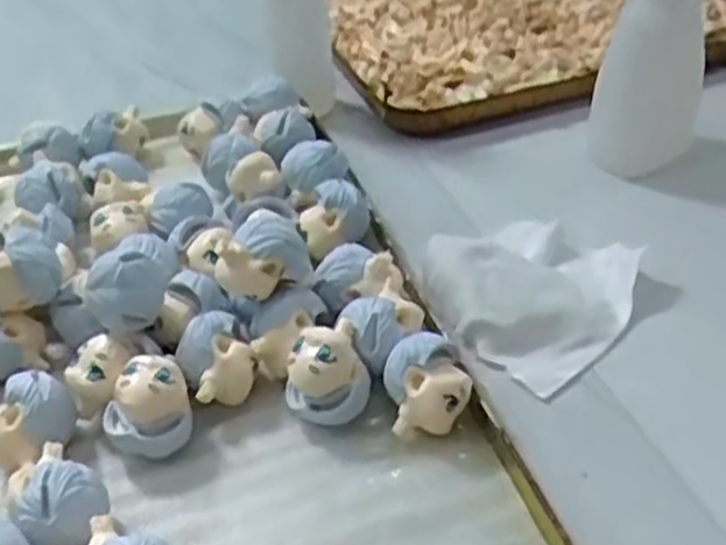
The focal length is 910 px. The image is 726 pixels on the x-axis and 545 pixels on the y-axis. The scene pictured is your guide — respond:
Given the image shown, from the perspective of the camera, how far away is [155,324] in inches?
11.01

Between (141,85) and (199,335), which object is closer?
(199,335)

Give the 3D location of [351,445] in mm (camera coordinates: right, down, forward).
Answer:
(-3, 49, 255)

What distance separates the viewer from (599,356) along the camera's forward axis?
0.925ft

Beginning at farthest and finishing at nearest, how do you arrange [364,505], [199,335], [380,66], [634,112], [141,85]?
[141,85] → [380,66] → [634,112] → [199,335] → [364,505]

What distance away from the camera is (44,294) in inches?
11.02

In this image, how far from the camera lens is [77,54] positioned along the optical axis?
49.3cm

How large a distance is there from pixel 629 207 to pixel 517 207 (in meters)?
0.041

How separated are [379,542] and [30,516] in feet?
0.285

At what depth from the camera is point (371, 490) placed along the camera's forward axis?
24.2 cm

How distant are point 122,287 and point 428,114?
6.62 inches

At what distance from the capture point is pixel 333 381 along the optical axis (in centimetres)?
25.1

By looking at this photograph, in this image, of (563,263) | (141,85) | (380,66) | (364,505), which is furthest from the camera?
(141,85)

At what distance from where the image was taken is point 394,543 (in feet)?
0.755

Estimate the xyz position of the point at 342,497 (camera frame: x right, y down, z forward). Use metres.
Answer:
(-0.006, 0.060, 0.240)

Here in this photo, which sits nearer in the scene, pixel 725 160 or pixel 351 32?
pixel 725 160

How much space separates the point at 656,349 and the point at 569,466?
0.187ft

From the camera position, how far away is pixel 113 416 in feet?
0.836

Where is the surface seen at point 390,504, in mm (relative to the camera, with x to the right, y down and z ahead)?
(7, 61, 239)

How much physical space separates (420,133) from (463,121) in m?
0.019

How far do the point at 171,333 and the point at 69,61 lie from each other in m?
0.265

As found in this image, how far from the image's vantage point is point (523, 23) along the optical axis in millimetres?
431

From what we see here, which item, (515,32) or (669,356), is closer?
(669,356)
